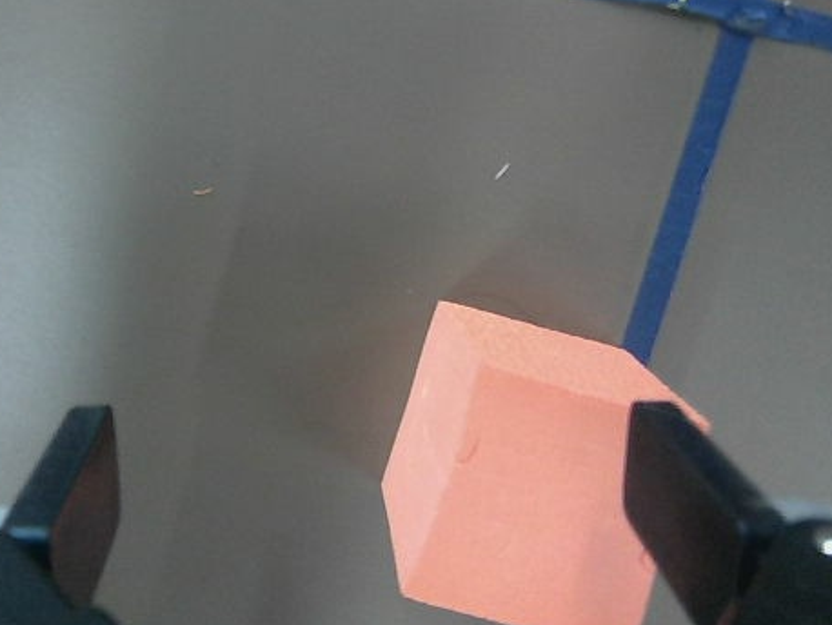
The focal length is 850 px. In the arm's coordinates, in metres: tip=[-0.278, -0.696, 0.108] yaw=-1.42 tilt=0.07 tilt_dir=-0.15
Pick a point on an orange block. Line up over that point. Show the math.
Orange block: pixel (513, 533)
Spot straight below the gripper: (346, 304)
Gap right in the picture ~ 0.037 m
Gap up in the picture ~ -0.042 m
Picture right, in the arm's axes = (cos(yaw), sin(yaw)) = (cos(-1.42), sin(-1.42)) = (0.150, -0.989)
Picture up, in the arm's axes = (-sin(yaw), cos(yaw)) = (0.989, 0.150)
Move = gap right * picture right + gap up * picture up = 0.037 * (0.150, -0.989) + (-0.042) * (0.989, 0.150) = (-0.036, -0.043) m
New position = tip + move = (-0.278, -0.696) + (-0.036, -0.043) = (-0.314, -0.739) m
Length of the move = sqrt((-0.036)**2 + (-0.043)**2) = 0.056 m
Already lined up (within 0.02 m)? 0.056 >= 0.02, so no
